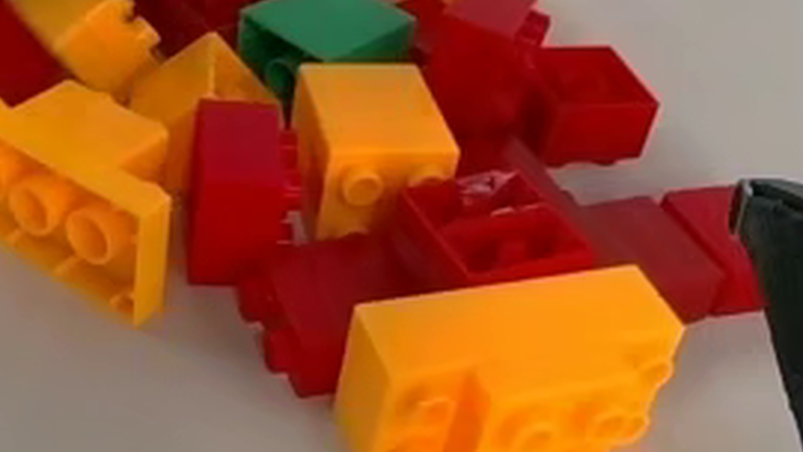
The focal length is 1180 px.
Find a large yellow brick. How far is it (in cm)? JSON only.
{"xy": [507, 382], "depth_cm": 20.6}
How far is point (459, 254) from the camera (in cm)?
24.1
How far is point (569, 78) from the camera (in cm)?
32.2
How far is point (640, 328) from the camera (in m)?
0.221
